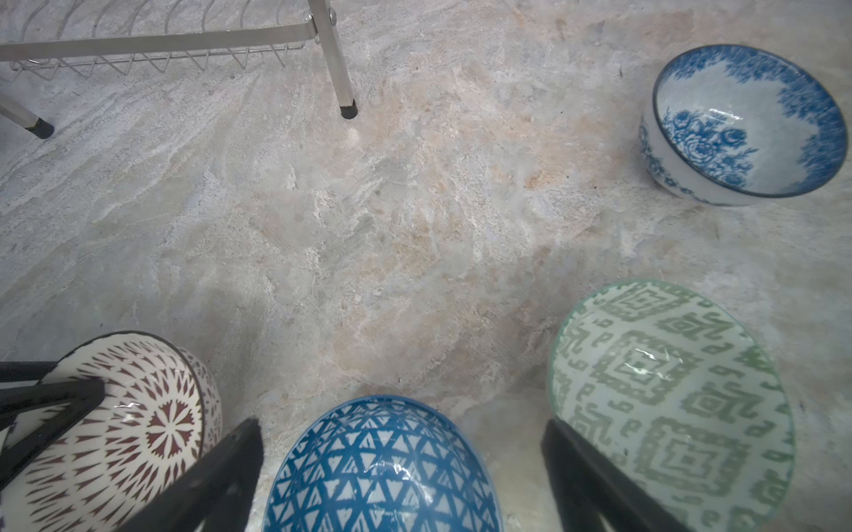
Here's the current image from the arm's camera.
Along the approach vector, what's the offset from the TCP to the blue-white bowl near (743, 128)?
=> ~19.2 cm
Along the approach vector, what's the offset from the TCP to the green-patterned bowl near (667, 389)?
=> ~7.6 cm
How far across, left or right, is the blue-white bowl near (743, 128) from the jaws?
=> 27.2 cm to the right
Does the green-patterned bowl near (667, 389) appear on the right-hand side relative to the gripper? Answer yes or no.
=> Yes
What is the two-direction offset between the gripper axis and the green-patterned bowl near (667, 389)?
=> 17.4 cm to the right; 6.6 cm down
